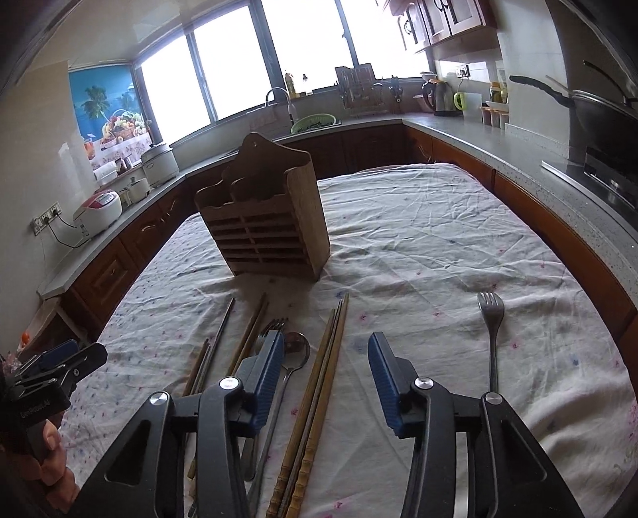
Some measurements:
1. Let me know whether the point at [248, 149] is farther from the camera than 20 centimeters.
yes
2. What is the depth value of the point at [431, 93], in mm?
1054 millimeters
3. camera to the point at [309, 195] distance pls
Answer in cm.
26.9 centimeters
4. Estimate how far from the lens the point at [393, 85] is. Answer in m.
1.247 meters
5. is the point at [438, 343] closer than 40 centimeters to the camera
yes
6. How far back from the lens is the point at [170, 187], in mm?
1240 millimeters
